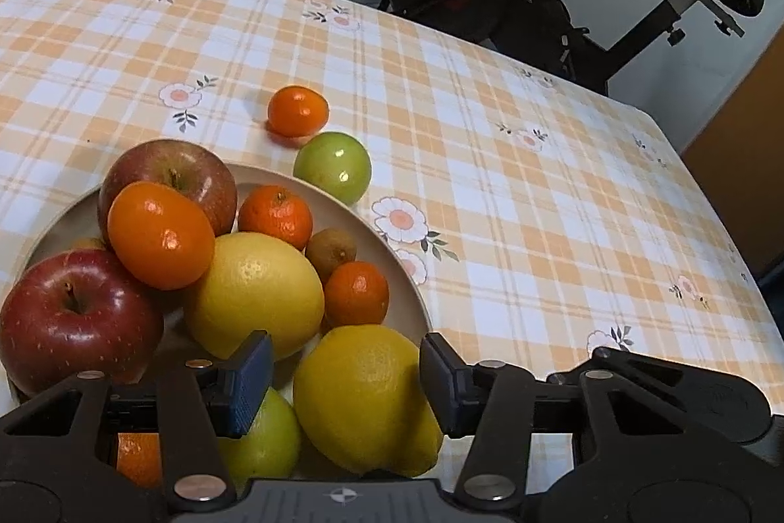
Q: If a photographer sorted just the orange fruit located at (163, 239) and the small orange located at (298, 111) into near and far layers, would the small orange located at (298, 111) go in the foreground or the background?
(A) the foreground
(B) the background
A: B
Q: If the gripper always grabs whichever remaining object is closest to the camera, would it grab the orange fruit located at (163, 239) earlier than the small orange located at (298, 111)?
(A) yes
(B) no
A: A
Q: To remove the orange fruit located at (163, 239) from the shot by discarding one half, left or right, which half goes?
(A) left
(B) right
A: A
Q: If the image is read out row by row starting from the top, is the small orange located at (298, 111) reached after the orange fruit located at (163, 239)?
(A) no
(B) yes
A: A
